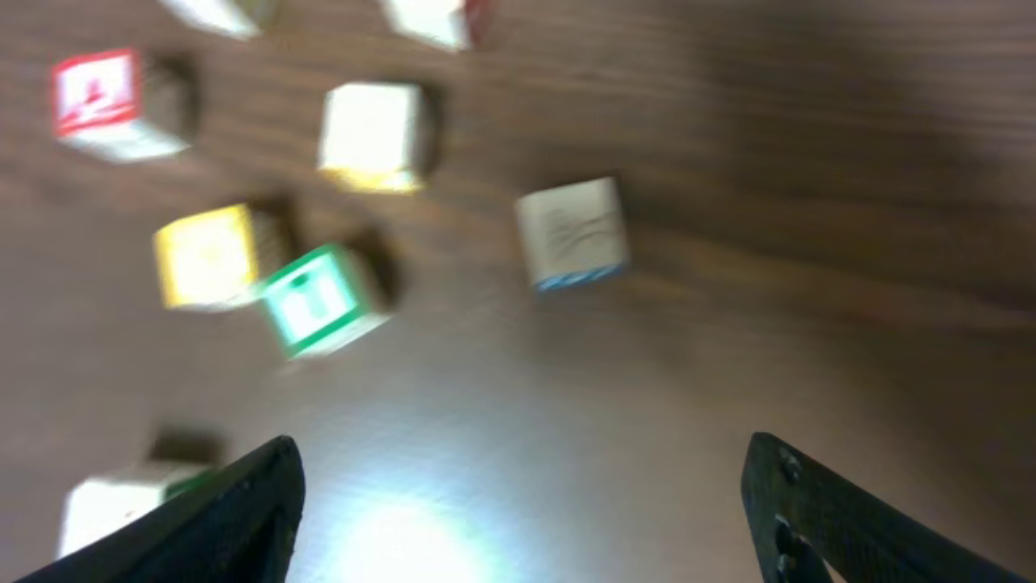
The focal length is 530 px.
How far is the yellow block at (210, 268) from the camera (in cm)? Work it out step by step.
True size ≈ 3.5 cm
Edges: (201, 214), (217, 308)
Size in pixels = √((217 - 201)² + (308 - 214)²) = 95 px
Distance = focal length × true size / size in pixels = 530 × 3.5 / 95 = 19.5 cm
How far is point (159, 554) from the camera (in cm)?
6.1
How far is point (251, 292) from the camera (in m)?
0.192
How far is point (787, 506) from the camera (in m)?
0.082
